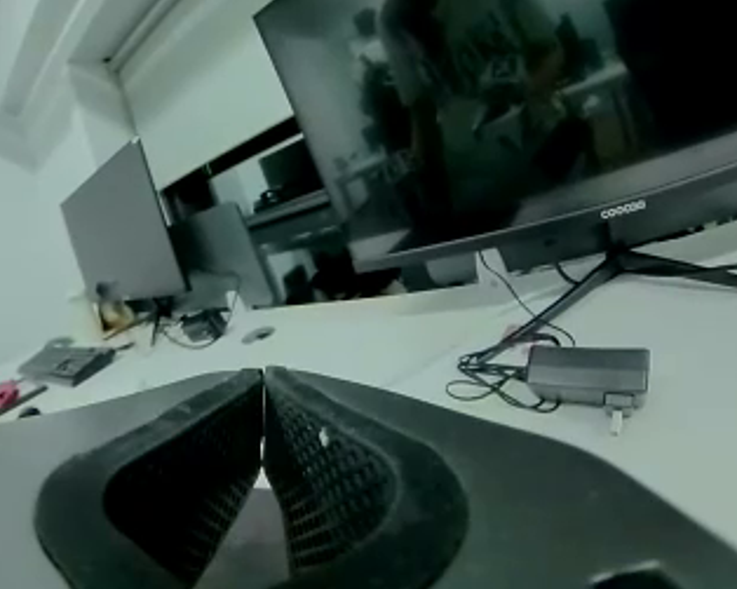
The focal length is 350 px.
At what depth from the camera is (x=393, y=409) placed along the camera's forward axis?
0.287 feet

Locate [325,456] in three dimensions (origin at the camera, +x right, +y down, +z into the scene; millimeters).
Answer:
(-9, 38, 83)

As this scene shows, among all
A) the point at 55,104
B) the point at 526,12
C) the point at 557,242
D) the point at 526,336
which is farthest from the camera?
the point at 55,104

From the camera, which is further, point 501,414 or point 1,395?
point 1,395

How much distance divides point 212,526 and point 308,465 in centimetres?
3.1

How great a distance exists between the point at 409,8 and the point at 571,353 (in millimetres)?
336

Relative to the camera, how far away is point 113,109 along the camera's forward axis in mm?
991

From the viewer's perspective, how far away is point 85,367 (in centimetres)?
63.2

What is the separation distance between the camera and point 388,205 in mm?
405

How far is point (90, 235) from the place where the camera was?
0.81m

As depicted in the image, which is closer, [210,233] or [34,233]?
[210,233]

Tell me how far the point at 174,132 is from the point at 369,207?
3.220 feet

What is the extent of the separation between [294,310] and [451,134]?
18.97 inches

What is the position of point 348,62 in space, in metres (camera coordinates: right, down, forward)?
(-0.010, -0.248, 0.333)

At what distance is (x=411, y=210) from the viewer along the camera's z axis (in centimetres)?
39.9

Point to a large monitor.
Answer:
(597, 45)

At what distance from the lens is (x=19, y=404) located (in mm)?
537

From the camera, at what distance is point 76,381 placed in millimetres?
605
